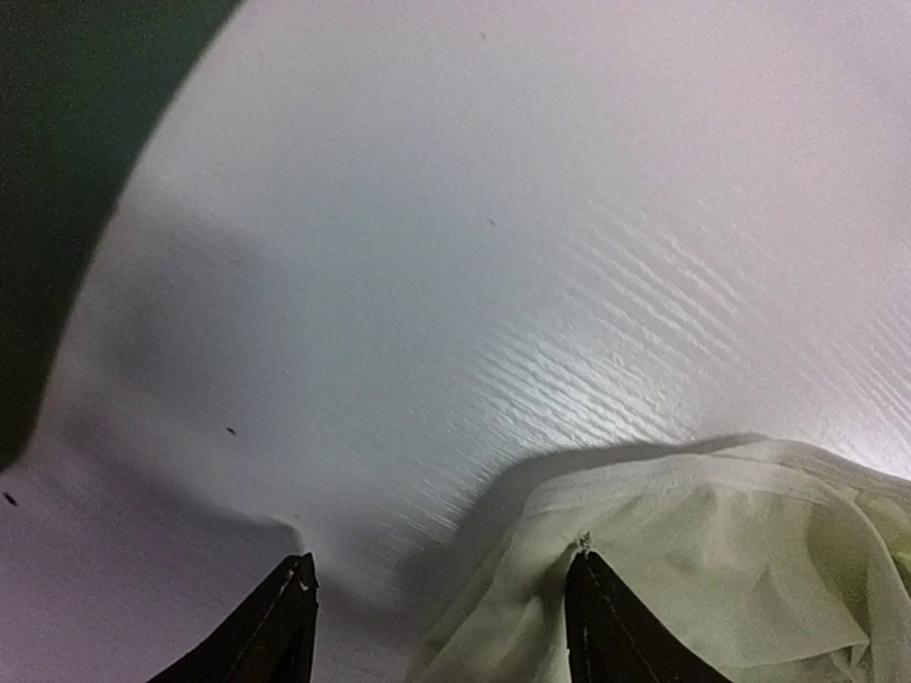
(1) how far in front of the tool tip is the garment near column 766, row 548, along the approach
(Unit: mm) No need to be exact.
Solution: 11 mm
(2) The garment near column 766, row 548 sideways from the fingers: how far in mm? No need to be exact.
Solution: Right by 95 mm
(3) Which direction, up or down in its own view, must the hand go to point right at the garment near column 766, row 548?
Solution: Down
